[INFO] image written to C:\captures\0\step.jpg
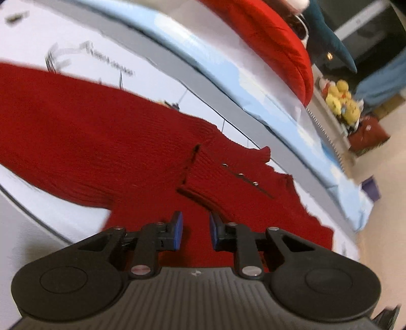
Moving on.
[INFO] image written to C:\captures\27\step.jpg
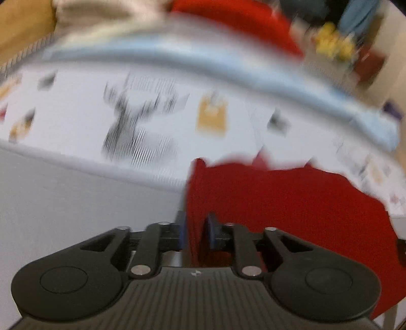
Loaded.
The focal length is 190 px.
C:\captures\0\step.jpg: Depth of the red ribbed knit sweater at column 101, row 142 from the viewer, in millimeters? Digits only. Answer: 184
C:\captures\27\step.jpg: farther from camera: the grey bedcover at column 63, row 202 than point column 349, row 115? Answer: No.
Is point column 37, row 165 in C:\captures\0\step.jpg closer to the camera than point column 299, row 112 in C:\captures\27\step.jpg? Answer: Yes.
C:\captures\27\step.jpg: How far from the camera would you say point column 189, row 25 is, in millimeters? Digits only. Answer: 517
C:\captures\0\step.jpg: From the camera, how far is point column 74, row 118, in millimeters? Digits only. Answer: 174
